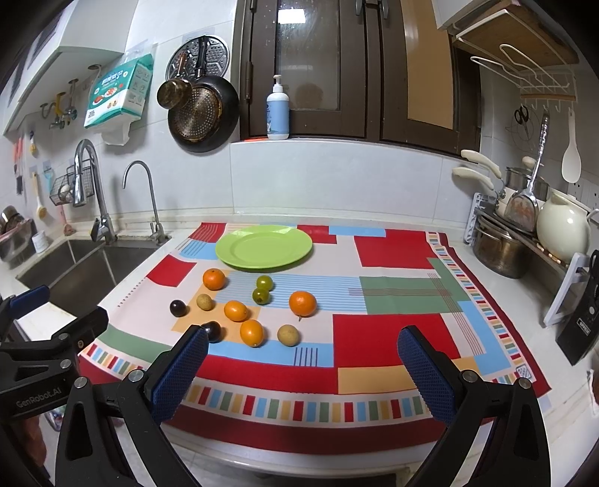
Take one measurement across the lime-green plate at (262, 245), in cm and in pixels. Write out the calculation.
True size ≈ 21.9 cm
Edge pixels: (215, 247), (311, 247)
Size in pixels = 311 − 215 = 96 px
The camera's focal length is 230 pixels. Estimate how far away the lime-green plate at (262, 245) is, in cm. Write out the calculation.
Distance = focal length × true size ÷ size in pixels = 230 × 21.9 ÷ 96 = 52.5 cm
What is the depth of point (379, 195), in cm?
58.7
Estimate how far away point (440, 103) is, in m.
0.489
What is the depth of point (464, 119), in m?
0.490
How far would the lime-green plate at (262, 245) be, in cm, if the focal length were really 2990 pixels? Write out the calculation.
Distance = focal length × true size ÷ size in pixels = 2990 × 21.9 ÷ 96 = 682.1 cm
